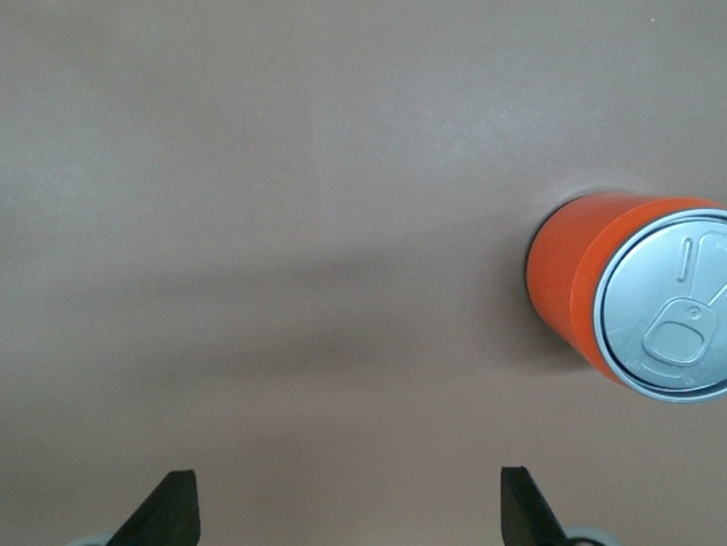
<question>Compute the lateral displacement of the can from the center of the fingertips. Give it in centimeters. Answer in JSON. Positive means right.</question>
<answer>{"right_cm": 25.1}</answer>
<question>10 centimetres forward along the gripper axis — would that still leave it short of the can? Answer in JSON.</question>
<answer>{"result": true}</answer>
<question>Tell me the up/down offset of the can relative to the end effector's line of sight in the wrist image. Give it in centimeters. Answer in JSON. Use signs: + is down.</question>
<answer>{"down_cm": -2.6}</answer>
